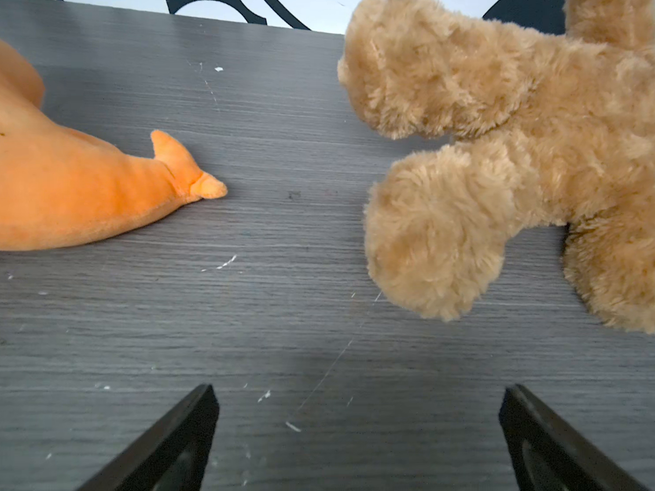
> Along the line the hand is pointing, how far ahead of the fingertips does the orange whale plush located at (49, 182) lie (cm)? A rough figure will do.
Approximately 7cm.
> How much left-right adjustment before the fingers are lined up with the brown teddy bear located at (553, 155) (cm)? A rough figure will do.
10cm to the right.
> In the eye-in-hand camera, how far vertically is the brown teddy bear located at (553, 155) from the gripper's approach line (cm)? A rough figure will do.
Just 5cm up.
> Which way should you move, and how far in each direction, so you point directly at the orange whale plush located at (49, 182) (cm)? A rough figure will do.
Shift 15cm to the left and 5cm up.
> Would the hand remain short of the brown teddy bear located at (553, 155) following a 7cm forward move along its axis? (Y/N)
Y.
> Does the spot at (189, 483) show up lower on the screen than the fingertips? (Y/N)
Y.
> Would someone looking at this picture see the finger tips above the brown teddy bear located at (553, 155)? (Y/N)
N.
